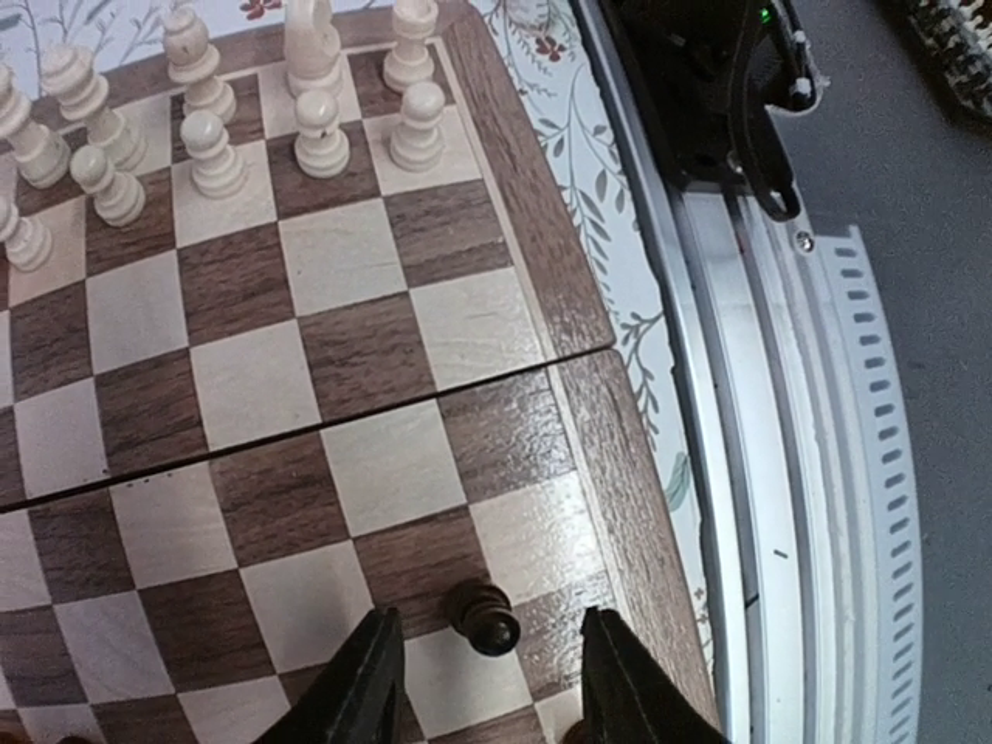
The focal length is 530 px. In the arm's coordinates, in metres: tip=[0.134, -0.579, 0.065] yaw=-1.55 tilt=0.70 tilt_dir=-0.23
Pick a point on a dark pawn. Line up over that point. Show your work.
Dark pawn: pixel (476, 605)
Where the gripper would land: (483, 619)
Offset right in the picture ≈ 0.000 m
Offset up in the picture ≈ 0.000 m
Picture right, in the arm's axes = (cos(yaw), sin(yaw)) = (cos(-1.55), sin(-1.55)) = (0.021, -1.000)
Picture up, in the arm's axes = (-sin(yaw), cos(yaw)) = (1.000, 0.021)
Move = offset right * picture right + offset up * picture up = 0.000 * (0.021, -1.000) + 0.000 * (1.000, 0.021) = (0.000, 0.000) m
New position = tip + move = (0.134, -0.579) + (0.000, 0.000) = (0.134, -0.579) m
Distance to move = sqrt(0.000^2 + 0.000^2) = 0.000 m
Lined up already (within 0.02 m)? 0.000 < 0.02, so yes
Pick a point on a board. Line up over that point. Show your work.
Board: pixel (197, 332)
Where the gripper would land: (483, 619)
Offset right in the picture ≈ -0.073 m
Offset up in the picture ≈ 0.066 m
Picture right, in the arm's axes = (cos(yaw), sin(yaw)) = (cos(-1.55), sin(-1.55)) = (0.021, -1.000)
Picture up, in the arm's axes = (-sin(yaw), cos(yaw)) = (1.000, 0.021)
Move = offset right * picture right + offset up * picture up = -0.073 * (0.021, -1.000) + 0.066 * (1.000, 0.021) = (0.064, 0.074) m
New position = tip + move = (0.134, -0.579) + (0.064, 0.074) = (0.198, -0.505) m
Distance to move = sqrt(0.064^2 + 0.074^2) = 0.098 m
Lined up already (within 0.02 m)? 0.098 >= 0.02, so no
